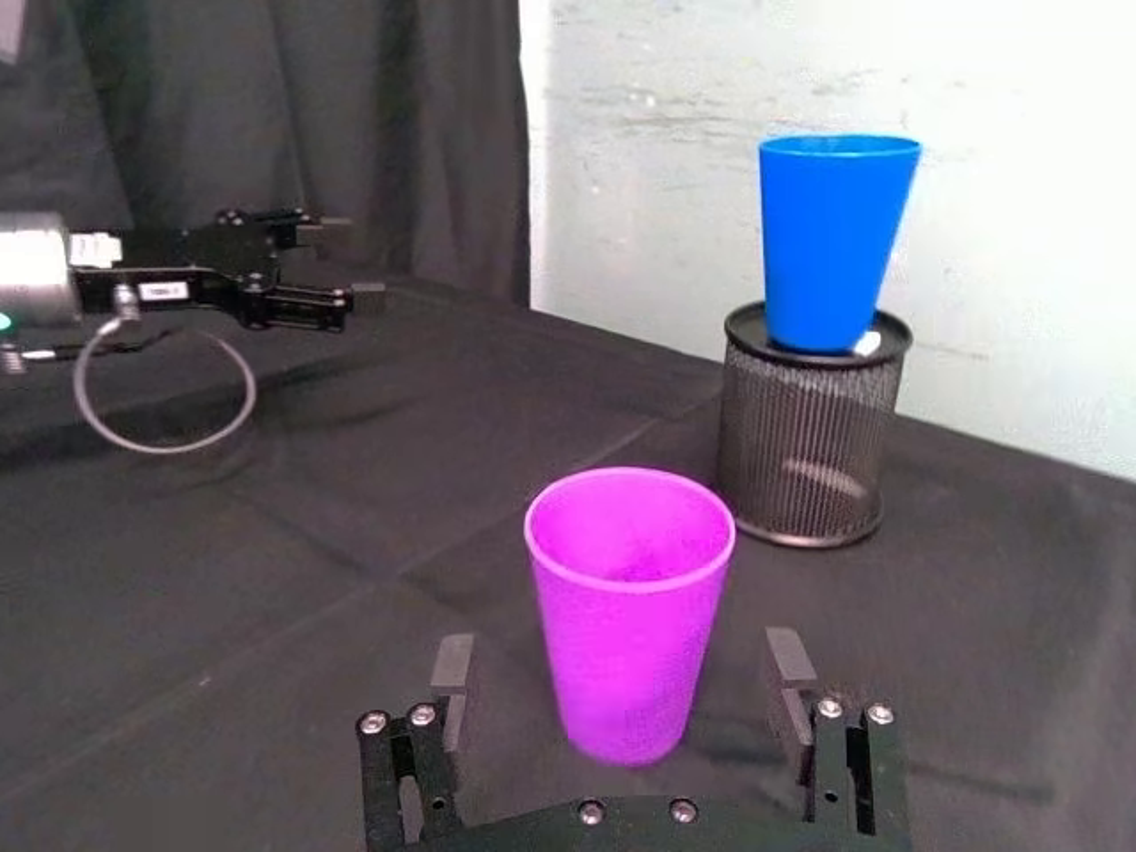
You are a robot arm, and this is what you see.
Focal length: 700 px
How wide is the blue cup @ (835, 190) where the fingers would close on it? The true width of the blue cup @ (835, 190) is 50 mm.
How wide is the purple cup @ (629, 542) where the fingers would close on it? The true width of the purple cup @ (629, 542) is 52 mm.
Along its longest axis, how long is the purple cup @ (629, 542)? The length of the purple cup @ (629, 542) is about 94 mm.
